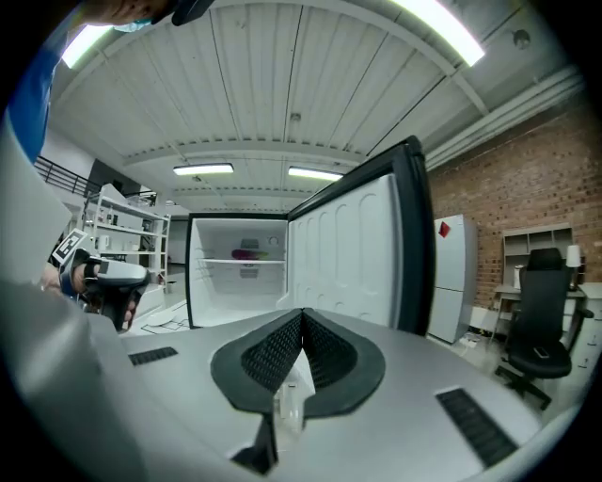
Prompt: Give the pixel coordinates of the open white fridge. (Use "none" if it's out of view.)
Response: (209,288)

Prompt: Find the depth of point (209,331). [centimetres] Round it. Digits only.
Response: 7

Prompt: How far is point (330,114) from me, looking through this camera (centimetres)? Round it. Digits only.
Response: 157

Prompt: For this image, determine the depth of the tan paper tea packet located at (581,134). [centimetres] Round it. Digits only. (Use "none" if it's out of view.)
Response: none

Prompt: How far is the shelf located at (222,261) from me, looking through this camera (centimetres)? Round it. Digits only. (Use "none" if it's out of view.)
Response: 53

